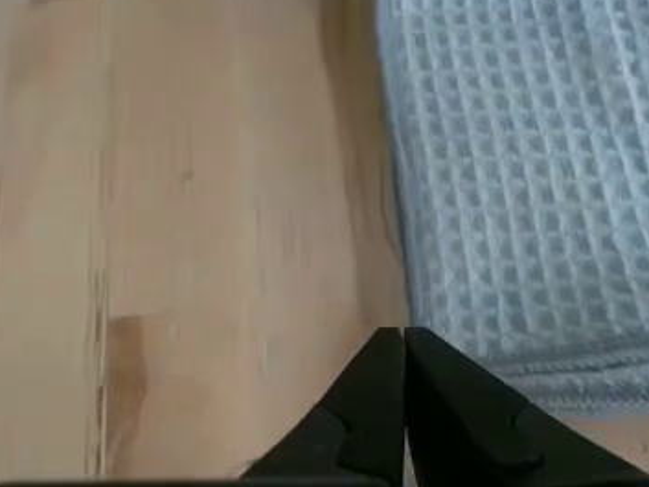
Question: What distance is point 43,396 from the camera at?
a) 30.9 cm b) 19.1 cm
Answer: b

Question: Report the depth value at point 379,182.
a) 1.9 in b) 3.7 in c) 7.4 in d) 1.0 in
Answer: c

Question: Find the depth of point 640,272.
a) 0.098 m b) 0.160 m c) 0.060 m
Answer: b

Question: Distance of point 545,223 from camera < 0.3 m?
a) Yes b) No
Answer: a

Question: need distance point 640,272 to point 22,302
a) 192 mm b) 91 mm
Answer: a

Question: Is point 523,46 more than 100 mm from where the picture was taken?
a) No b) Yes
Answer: b

